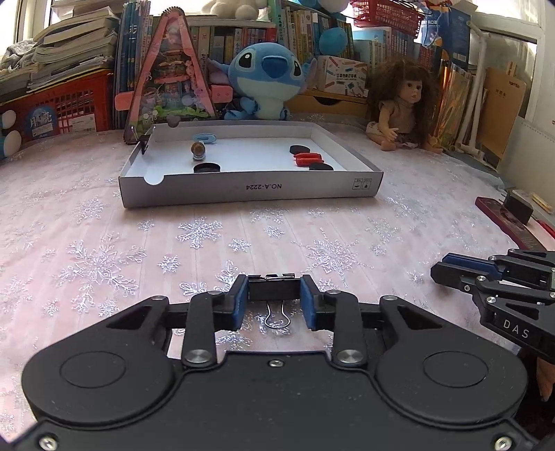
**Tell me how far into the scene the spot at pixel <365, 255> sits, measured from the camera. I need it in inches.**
Around 8.8 in

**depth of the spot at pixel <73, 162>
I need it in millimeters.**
Around 319 mm

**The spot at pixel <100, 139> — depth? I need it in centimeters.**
Around 40.5 cm

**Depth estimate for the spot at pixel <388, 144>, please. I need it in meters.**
Around 0.513 m

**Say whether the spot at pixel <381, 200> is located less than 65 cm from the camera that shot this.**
Yes

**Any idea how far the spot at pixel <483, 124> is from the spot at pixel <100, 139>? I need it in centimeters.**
Around 109.5 cm

